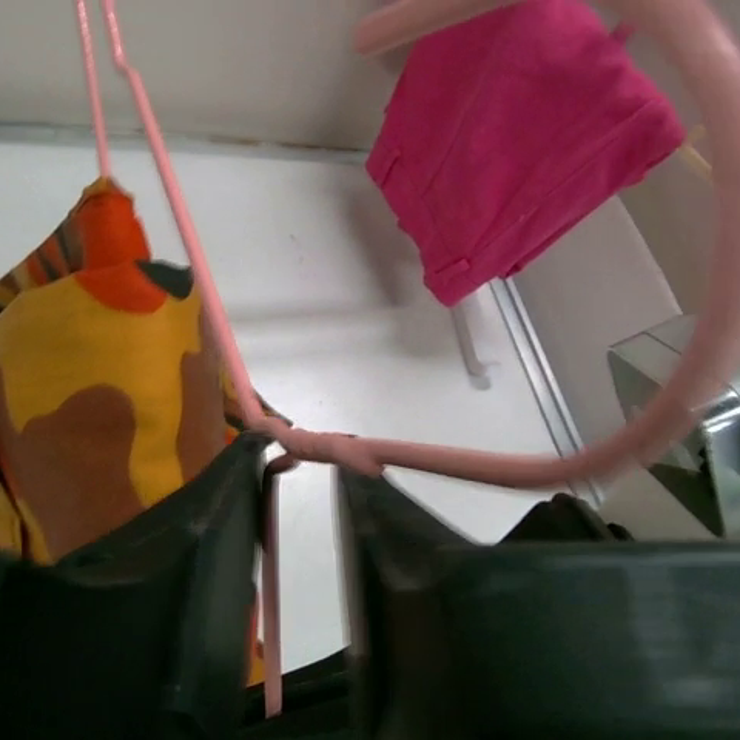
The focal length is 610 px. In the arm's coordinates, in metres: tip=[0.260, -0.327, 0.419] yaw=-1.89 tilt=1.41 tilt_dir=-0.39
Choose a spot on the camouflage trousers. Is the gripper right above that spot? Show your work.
Camouflage trousers: at (87, 401)
Spot straight below the gripper: (119, 628)
Gap right in the picture ≈ -0.052 m
Gap up in the picture ≈ 0.051 m
Picture right, in the arm's axes = (cos(yaw), sin(yaw)) = (cos(-1.89), sin(-1.89)) = (-0.314, -0.949)
Picture up, in the arm's axes = (-sin(yaw), cos(yaw)) = (0.949, -0.314)
Move = gap right × picture right + gap up × picture up = -0.052 × (-0.314, -0.949) + 0.051 × (0.949, -0.314) = (0.065, 0.033) m
New position = tip + move = (0.260, -0.327) + (0.065, 0.033) = (0.325, -0.294) m
Length of the move = √(0.065² + 0.033²) = 0.073 m
Lined up (within 0.02 m)? 0.073 ≥ 0.02, so no
